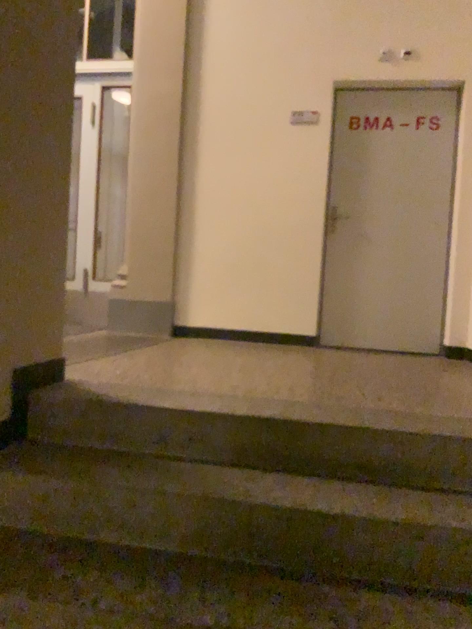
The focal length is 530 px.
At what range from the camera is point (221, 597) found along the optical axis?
1.23 m

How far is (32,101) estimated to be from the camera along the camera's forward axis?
1741mm

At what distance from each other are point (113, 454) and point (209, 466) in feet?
0.99

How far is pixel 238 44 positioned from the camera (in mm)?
4129

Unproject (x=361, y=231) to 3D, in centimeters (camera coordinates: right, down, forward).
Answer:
(98, -59, 410)

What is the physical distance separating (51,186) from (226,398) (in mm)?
993

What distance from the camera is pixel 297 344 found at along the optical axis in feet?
13.5

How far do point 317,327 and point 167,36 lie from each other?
255 cm

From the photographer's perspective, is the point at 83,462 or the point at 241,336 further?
the point at 241,336

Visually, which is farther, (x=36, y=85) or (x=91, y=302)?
(x=91, y=302)

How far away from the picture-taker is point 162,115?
163 inches

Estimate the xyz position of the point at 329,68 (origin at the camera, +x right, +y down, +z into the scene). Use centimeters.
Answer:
(71, -180, 400)

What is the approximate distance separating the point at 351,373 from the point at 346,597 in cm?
146

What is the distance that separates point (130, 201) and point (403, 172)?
83.7 inches

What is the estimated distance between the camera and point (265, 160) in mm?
4109

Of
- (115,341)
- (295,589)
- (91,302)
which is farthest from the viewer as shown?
(91,302)

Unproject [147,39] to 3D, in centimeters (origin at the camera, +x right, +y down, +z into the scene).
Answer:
(-68, -209, 411)

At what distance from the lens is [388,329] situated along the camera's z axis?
4070 millimetres

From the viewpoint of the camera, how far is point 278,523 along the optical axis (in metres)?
1.40

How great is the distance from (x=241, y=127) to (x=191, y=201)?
687 millimetres

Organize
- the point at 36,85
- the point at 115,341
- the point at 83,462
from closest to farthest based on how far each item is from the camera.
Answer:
the point at 83,462 → the point at 36,85 → the point at 115,341

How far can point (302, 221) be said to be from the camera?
13.4 feet

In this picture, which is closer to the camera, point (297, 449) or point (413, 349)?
point (297, 449)
